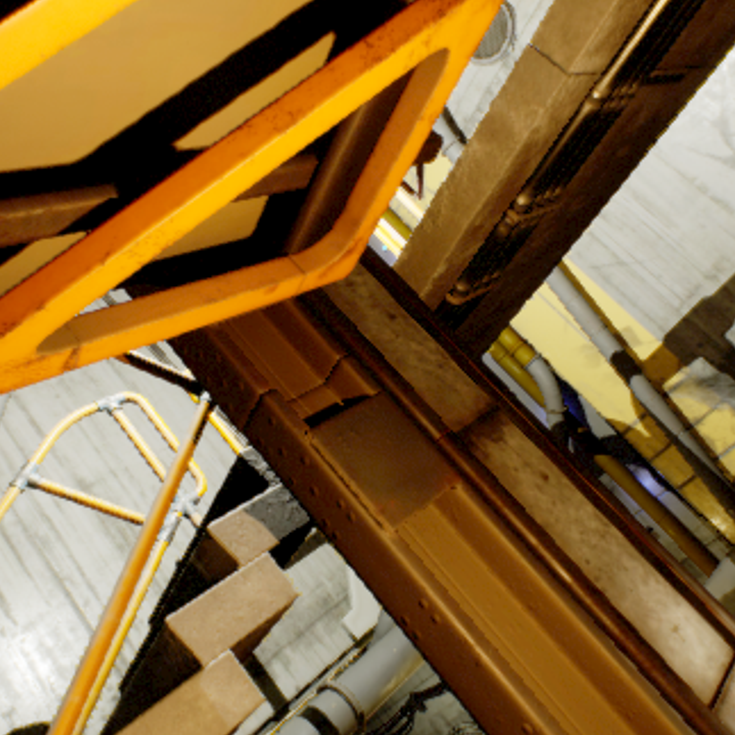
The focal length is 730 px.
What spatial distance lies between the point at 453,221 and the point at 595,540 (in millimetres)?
1543

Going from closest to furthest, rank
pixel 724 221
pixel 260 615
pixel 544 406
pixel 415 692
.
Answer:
pixel 260 615
pixel 724 221
pixel 544 406
pixel 415 692

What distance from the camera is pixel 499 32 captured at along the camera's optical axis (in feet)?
29.2

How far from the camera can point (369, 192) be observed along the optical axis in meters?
2.41

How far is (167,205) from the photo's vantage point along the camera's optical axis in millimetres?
1737

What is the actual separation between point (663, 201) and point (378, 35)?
740 centimetres

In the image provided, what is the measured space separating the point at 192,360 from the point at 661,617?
2122 millimetres

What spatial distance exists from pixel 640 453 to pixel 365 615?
410 centimetres

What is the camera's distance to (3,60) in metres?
1.14

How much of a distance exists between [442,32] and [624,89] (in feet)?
5.54

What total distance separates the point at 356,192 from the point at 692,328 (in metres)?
7.28

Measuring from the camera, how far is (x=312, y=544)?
9.32 meters

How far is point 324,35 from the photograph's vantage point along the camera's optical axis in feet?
7.14

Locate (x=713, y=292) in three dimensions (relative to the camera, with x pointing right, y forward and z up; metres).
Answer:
(3.94, 8.34, 0.87)

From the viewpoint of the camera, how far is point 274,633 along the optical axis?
8.35 m

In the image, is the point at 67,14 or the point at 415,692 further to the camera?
the point at 415,692

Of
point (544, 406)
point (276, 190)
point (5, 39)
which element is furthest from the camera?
point (544, 406)

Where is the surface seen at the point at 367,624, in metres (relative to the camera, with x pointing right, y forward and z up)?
(0.00, 8.82, -3.06)

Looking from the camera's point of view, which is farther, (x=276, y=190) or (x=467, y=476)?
(x=467, y=476)

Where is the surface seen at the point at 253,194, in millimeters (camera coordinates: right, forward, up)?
(-345, 2183, 526)

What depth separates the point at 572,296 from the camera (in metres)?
8.92

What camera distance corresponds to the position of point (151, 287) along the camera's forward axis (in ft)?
9.61

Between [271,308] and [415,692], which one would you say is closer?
[271,308]
